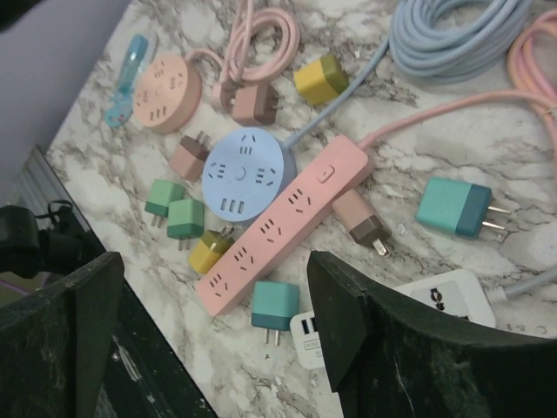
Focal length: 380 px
(1) In camera-relative terms, what left/right, up/down and forward/back movement carries the long pink power strip @ (339, 169) to the position of the teal plug @ (454, 200)?
Solution: Right by 2.9 inches, then down by 1.2 inches, then back by 2.3 inches.
(2) Moving the teal plug toward the round blue socket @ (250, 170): is that a move to the left or to the right in this view?
Solution: Left.
